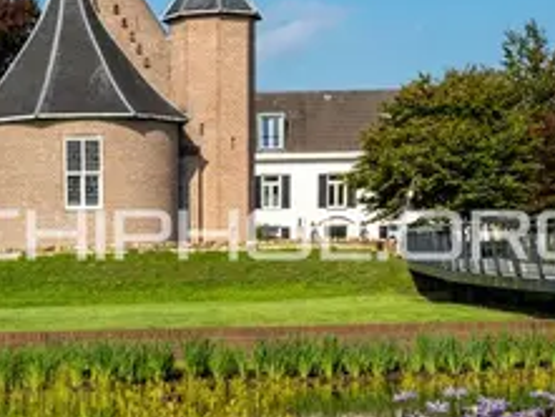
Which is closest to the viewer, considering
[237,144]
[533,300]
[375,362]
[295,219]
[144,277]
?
[375,362]

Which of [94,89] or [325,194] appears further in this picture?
[325,194]

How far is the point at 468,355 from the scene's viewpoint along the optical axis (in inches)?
844

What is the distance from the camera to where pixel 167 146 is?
45.2m

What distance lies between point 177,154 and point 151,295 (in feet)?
33.7

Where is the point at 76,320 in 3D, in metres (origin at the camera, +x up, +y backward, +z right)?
(-2.24, -27.97, -4.01)

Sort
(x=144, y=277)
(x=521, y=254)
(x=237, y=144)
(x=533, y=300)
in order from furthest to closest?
1. (x=237, y=144)
2. (x=144, y=277)
3. (x=533, y=300)
4. (x=521, y=254)

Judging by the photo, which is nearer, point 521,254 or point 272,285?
point 521,254

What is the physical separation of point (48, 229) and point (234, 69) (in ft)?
29.4

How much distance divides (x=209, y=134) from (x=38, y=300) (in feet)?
43.5

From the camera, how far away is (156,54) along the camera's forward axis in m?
49.3

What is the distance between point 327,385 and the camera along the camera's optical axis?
20.1m

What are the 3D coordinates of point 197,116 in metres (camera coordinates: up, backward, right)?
(3.09, -47.59, -2.72)

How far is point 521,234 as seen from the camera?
25118 millimetres

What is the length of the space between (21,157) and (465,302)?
1624cm

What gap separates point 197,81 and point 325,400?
97.3 ft

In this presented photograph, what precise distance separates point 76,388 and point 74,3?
28.6 meters

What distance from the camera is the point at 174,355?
20494 millimetres

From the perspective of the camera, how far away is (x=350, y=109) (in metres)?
70.9

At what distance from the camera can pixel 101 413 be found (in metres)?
14.4

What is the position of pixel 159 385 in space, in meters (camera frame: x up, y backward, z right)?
(-2.31, -18.32, -1.54)

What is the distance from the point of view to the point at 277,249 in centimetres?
4317

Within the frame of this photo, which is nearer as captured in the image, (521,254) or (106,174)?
(521,254)
